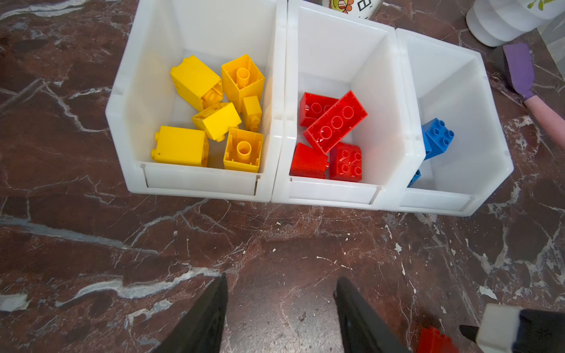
To make the yellow brick at column 183, row 147 bump the blue plastic brick at column 440, row 136 by a sideways shove, should the shove go rightward or leftward, as the camera sees it?
a. rightward
b. leftward

a.

Turn the photo upside down with a half-turn. Is the blue plastic brick at column 440, row 136 then to the right or left of the yellow brick at column 183, row 147?
a. right
b. left

b.

